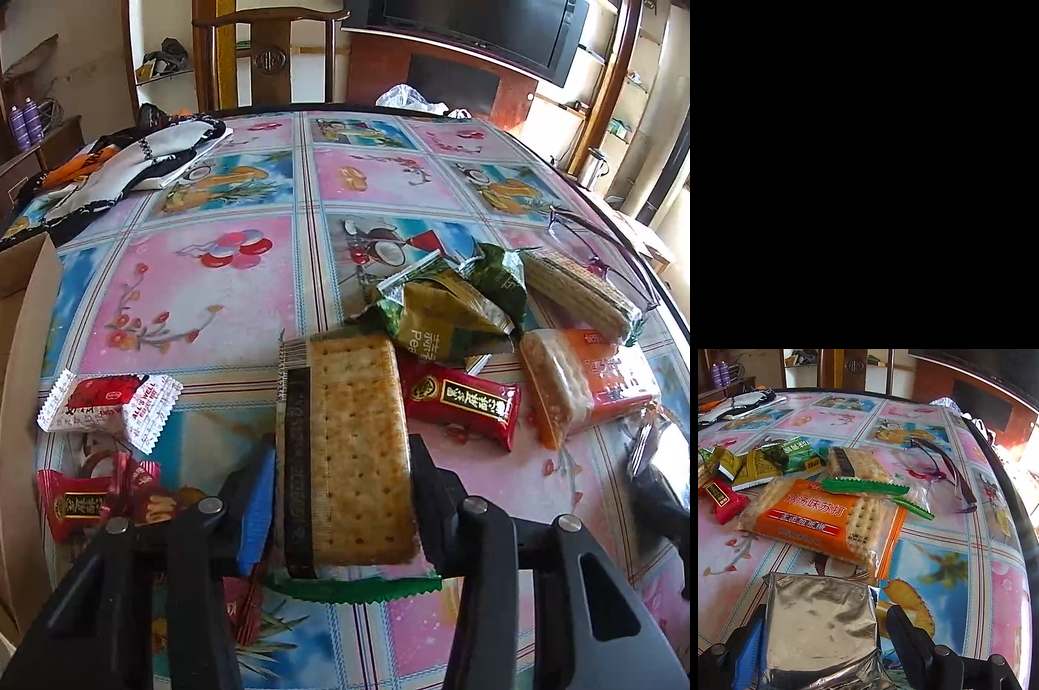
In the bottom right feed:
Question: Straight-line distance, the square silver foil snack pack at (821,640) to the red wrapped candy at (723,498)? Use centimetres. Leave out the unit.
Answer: 15.2

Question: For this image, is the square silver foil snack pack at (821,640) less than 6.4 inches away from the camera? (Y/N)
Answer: Y

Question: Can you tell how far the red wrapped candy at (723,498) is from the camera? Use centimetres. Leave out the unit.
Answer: 15.4

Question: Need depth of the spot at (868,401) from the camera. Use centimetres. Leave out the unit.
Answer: 46.5

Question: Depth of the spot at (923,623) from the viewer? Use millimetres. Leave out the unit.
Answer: 116

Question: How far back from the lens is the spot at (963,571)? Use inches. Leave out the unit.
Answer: 5.6

